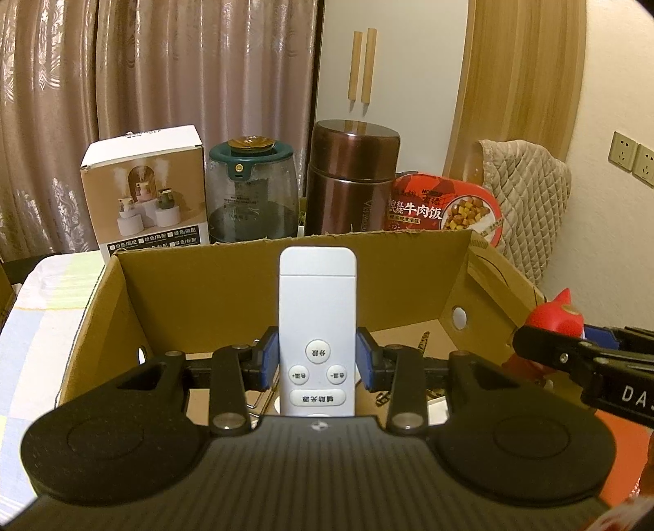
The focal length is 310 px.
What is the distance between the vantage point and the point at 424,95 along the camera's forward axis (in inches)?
21.38

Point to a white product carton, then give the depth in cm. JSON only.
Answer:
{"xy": [143, 192], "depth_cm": 26.8}

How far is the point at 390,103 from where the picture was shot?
2.170 ft

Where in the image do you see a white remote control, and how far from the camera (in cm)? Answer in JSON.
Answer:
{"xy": [317, 327], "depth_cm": 14.2}

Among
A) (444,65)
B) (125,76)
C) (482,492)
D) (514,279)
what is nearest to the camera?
(482,492)

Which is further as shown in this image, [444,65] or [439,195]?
[444,65]

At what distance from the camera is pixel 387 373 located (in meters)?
0.10

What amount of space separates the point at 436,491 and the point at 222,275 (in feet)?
0.73

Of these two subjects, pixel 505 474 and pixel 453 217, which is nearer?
pixel 505 474

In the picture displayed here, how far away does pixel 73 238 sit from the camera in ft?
3.59

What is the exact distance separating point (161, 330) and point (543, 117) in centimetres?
84.8

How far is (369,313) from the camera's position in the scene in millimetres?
309

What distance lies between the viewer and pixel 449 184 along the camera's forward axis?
41.9cm

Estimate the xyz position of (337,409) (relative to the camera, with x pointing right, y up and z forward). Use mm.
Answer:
(8, -70, 129)

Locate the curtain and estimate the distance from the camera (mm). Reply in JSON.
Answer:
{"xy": [123, 82], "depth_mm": 823}

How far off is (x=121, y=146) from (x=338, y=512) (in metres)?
0.35

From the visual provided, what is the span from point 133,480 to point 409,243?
266 millimetres

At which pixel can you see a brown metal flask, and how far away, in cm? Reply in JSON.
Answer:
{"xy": [350, 180], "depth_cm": 35.1}

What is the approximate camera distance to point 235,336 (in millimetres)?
280

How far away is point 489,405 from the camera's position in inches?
2.31

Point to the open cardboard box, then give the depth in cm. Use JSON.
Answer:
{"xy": [254, 282], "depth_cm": 24.9}

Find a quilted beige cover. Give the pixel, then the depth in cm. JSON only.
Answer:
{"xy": [527, 192], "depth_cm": 54.6}

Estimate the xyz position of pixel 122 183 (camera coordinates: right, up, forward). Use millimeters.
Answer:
(-194, 75, 252)
